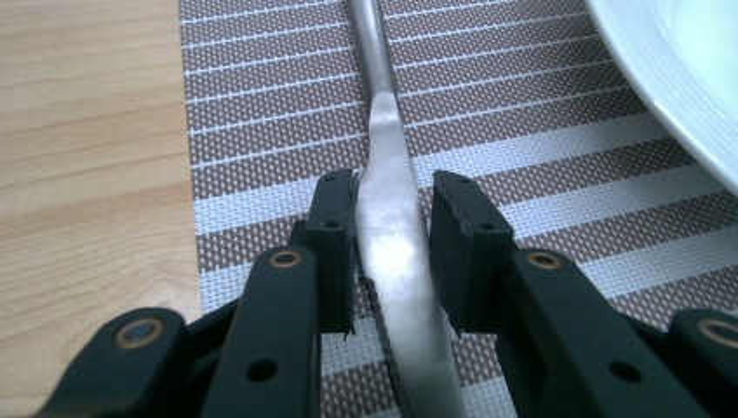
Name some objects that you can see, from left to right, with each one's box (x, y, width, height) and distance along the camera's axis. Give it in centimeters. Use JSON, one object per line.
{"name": "striped woven placemat", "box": [181, 0, 557, 416], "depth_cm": 13.5}
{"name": "silver butter knife", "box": [348, 0, 115, 418], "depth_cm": 10.6}
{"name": "white plate", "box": [588, 0, 150, 195], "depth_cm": 10.5}

